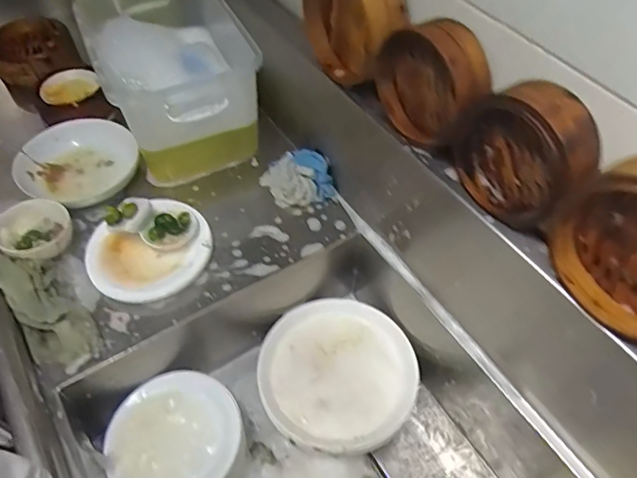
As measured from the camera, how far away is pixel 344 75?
76.6 centimetres

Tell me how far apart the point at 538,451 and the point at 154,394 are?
609 millimetres

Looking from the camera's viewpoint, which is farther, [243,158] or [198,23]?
[198,23]

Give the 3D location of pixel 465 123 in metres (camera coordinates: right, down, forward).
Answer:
(0.170, -0.132, 0.585)

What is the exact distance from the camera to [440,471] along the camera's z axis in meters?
0.82

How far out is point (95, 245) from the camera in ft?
2.66

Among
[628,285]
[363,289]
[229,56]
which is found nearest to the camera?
[628,285]

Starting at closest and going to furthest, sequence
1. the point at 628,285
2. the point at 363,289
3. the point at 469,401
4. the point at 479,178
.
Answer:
the point at 628,285 → the point at 479,178 → the point at 469,401 → the point at 363,289

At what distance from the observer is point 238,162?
0.96 metres

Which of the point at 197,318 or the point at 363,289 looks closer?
the point at 197,318

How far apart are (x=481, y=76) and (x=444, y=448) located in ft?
1.96

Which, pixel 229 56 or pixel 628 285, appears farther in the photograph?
pixel 229 56

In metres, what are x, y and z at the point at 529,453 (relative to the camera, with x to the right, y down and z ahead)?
(0.338, 0.343, 0.813)

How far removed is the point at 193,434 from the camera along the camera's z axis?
0.74 meters

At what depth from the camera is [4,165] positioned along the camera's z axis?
93.2 centimetres

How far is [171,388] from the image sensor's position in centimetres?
78.6

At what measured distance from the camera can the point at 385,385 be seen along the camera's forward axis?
0.81 meters

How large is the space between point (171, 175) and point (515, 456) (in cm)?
75.7

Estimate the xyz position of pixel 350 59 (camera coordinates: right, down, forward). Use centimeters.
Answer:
(4.7, -26.6, 75.5)

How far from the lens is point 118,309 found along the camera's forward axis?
0.77 metres

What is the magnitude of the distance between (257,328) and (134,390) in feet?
0.72

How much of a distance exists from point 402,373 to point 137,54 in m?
0.80

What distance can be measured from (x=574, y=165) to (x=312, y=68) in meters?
0.48
